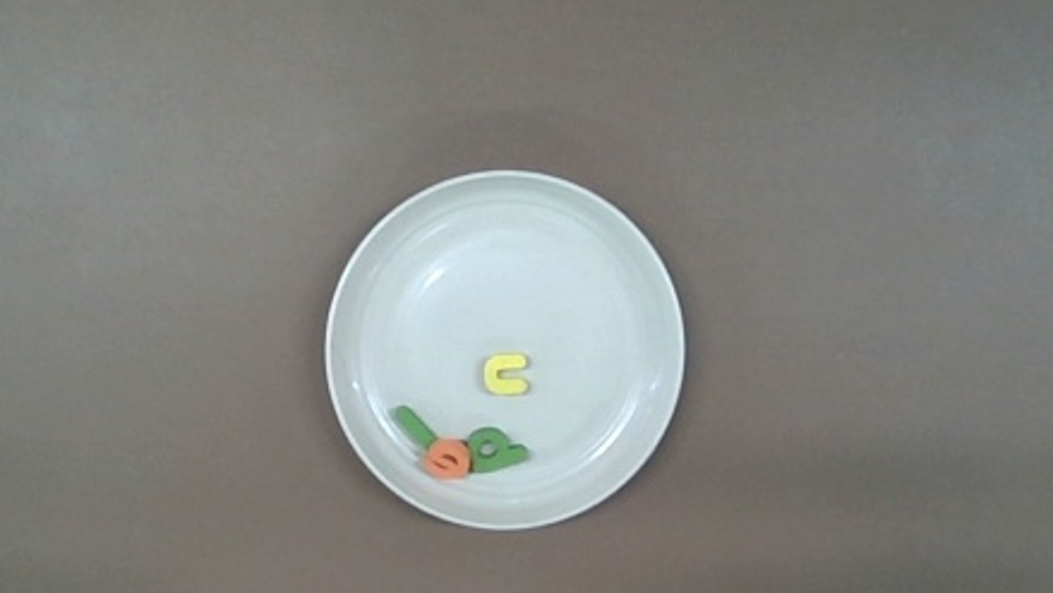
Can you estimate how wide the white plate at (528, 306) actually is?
196 mm
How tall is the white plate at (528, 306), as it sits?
21 mm
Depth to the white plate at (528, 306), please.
529 mm
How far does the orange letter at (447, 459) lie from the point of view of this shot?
535 mm
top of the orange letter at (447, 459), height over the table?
15 mm
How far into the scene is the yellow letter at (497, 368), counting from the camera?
533 mm
